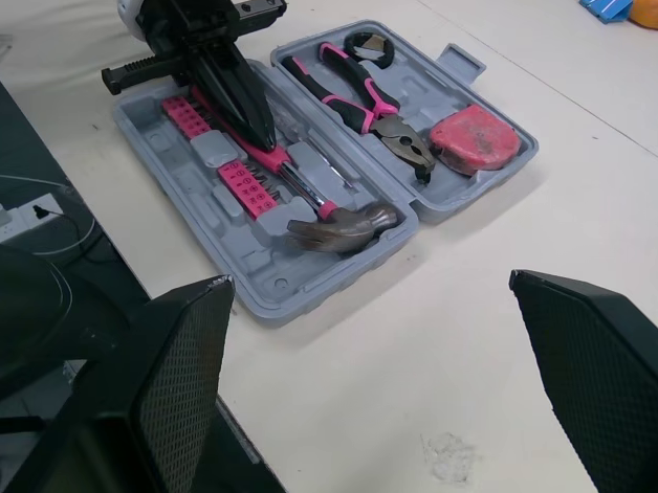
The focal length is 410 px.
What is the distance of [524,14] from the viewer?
48.4 cm

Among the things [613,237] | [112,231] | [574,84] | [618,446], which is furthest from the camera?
[574,84]

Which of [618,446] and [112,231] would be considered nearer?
[618,446]

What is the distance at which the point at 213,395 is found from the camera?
0.09 m

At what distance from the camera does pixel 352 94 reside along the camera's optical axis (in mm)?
333

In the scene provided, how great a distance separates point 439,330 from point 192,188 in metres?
0.18

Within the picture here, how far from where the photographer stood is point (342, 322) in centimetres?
23.7

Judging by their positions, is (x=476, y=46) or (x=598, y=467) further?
(x=476, y=46)

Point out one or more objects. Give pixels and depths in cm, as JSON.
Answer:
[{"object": "black tape roll", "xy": [366, 42], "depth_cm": 37.8}, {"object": "red tape measure", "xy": [473, 138], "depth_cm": 30.3}, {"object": "pink-handled pliers", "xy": [387, 106], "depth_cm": 31.2}]

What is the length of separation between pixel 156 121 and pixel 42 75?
0.11m

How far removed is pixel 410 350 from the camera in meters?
0.23

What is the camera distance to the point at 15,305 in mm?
352

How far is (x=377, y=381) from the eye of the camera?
22.1 cm

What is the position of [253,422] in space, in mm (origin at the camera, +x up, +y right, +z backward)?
(-87, -37, -204)

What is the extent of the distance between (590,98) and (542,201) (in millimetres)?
171

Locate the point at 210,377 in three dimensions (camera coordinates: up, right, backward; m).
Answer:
(-0.026, -0.024, -0.083)

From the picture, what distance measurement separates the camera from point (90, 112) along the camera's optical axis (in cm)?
30.9

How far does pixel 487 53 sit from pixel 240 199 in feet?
1.05
